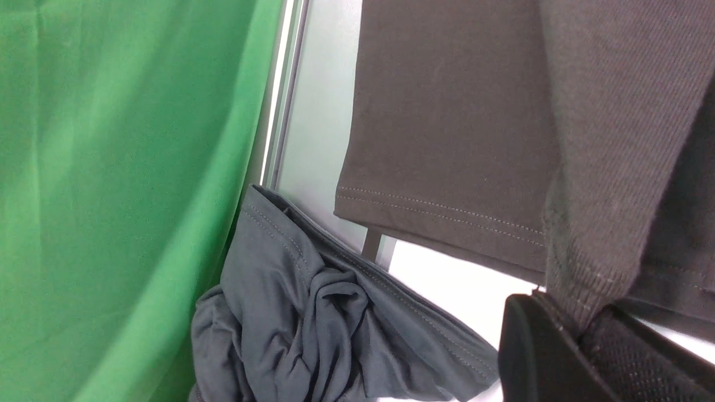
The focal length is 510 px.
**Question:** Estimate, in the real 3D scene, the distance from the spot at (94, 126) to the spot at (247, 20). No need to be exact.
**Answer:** 5 inches

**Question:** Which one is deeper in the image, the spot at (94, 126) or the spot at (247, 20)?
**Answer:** the spot at (247, 20)

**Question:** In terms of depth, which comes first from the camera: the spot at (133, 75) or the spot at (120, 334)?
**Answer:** the spot at (133, 75)

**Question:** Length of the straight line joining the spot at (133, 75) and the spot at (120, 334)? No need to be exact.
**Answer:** 6 inches

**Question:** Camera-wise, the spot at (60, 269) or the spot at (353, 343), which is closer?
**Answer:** the spot at (60, 269)

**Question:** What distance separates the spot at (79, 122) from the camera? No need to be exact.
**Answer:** 11 inches

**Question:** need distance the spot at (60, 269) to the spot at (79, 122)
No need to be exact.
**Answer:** 3 inches

